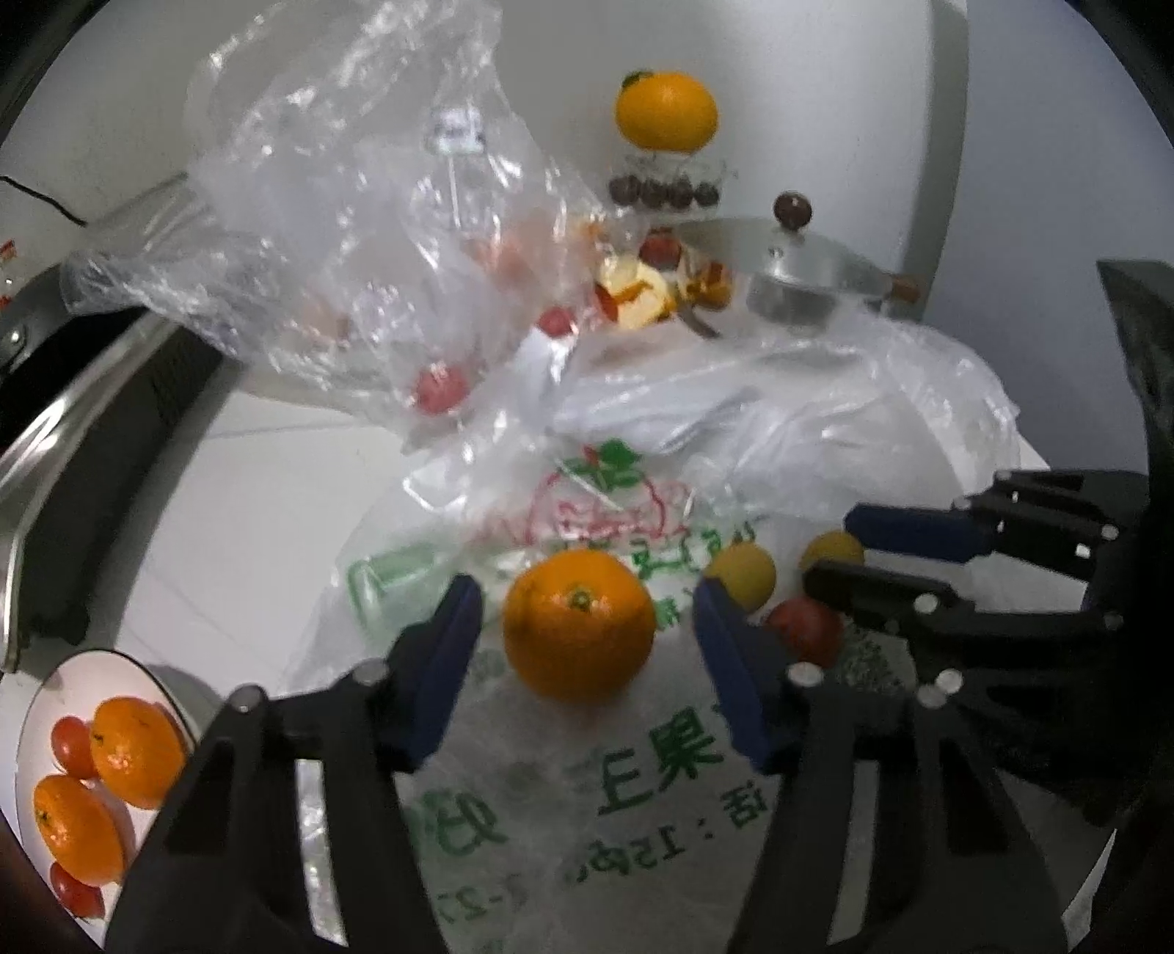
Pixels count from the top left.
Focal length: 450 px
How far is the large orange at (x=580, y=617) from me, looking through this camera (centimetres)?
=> 11 centimeters
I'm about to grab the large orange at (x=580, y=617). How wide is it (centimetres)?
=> 4 centimeters
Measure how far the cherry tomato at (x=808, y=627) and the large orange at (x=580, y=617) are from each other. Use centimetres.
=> 7 centimeters
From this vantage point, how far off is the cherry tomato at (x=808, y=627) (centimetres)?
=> 12 centimeters
